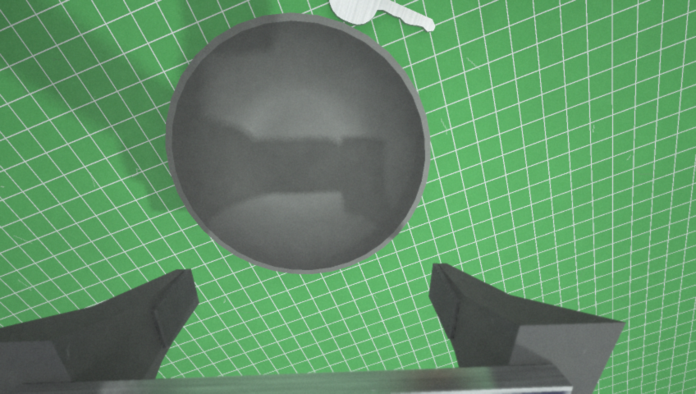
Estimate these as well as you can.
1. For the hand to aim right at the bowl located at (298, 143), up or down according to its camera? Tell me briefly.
In the picture, up.
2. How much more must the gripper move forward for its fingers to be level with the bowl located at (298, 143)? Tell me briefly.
8.0 cm along the approach axis.
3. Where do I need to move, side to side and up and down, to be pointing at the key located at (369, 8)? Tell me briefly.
The move is 2.8 cm to the right and 11.6 cm up.
